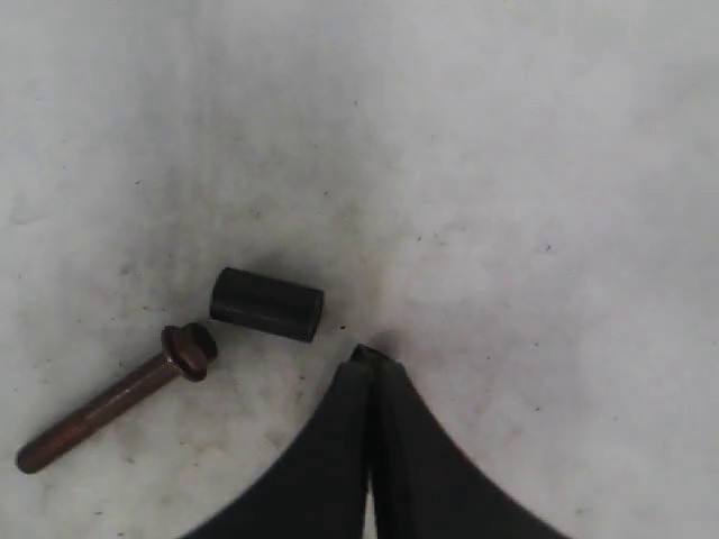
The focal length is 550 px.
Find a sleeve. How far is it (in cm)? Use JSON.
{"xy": [267, 304], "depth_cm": 17.8}
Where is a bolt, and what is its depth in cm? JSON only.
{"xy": [114, 408], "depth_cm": 18.0}
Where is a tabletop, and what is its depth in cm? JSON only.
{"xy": [506, 168], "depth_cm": 19.6}
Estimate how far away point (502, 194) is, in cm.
19.5
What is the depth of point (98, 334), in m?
0.19
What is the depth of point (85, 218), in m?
0.19
